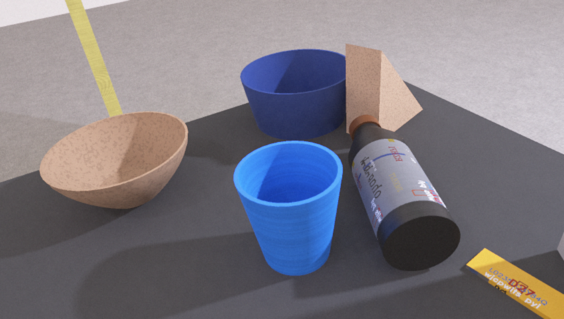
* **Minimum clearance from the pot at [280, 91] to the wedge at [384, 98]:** 4 mm
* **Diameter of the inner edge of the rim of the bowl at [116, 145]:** 125 mm
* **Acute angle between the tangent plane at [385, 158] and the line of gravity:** 77 deg
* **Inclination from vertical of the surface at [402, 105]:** 0 deg
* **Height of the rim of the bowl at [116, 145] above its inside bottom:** 45 mm
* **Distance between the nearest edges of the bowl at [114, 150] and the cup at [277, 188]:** 83 mm
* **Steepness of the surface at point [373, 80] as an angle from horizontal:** 90 deg
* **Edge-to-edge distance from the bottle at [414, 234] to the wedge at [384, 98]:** 8 mm
